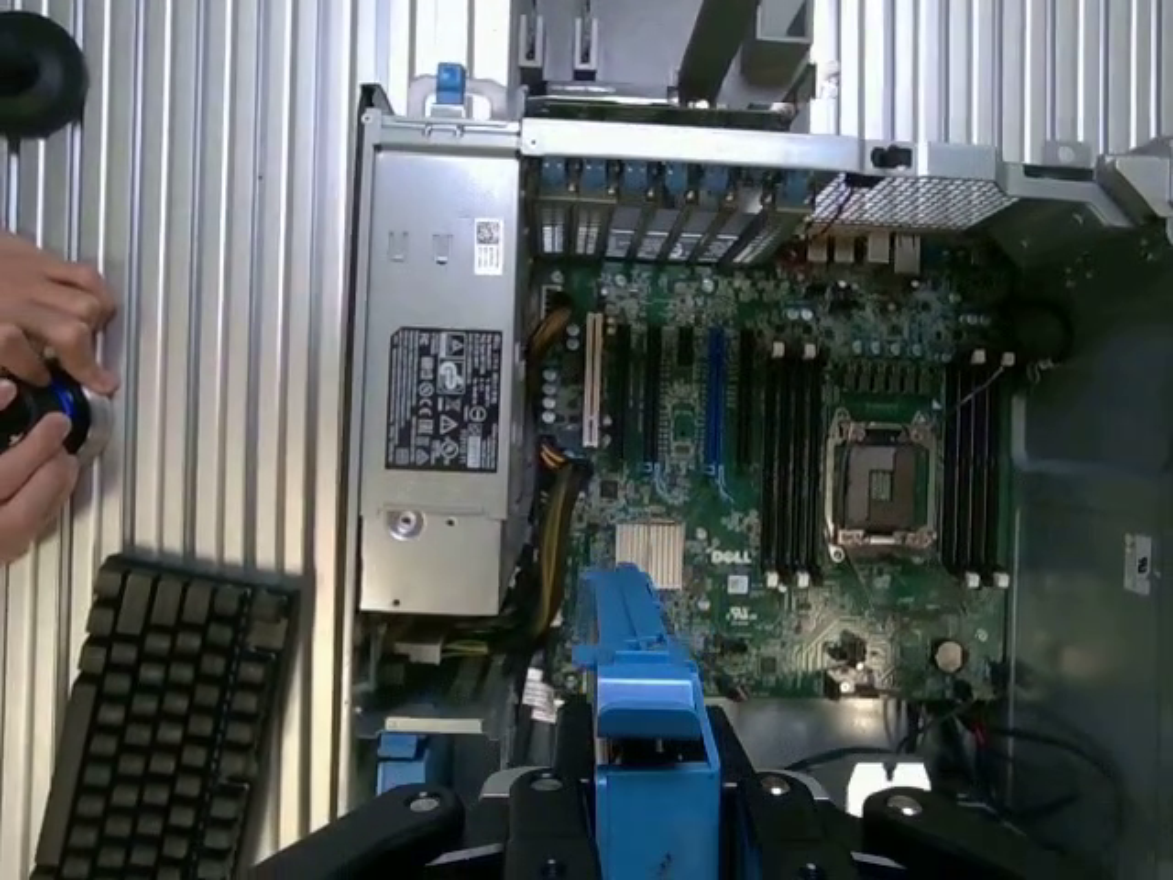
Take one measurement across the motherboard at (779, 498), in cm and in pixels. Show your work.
Physical span ≈ 28.9 cm
Opposite edges: (776, 265), (782, 696)
Apparent span = √((782 − 776)² + (696 − 265)²) = 431 px
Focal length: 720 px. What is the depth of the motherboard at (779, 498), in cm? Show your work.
Depth = focal length × physical span ÷ apparent span = 720 × 28.9 ÷ 431 = 48.3 cm
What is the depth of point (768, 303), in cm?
48.4
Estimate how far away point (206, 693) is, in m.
0.447
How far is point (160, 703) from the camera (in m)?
0.451
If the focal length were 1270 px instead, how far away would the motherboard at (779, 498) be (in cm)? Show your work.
Depth = focal length × physical span ÷ apparent span = 1270 × 28.9 ÷ 431 = 85.2 cm
